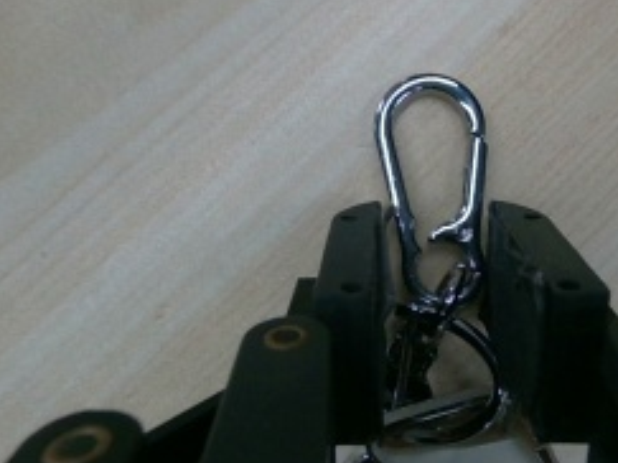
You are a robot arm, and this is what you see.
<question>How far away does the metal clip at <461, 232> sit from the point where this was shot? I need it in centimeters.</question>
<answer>9.4 cm</answer>
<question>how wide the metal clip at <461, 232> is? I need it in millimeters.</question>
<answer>18 mm</answer>
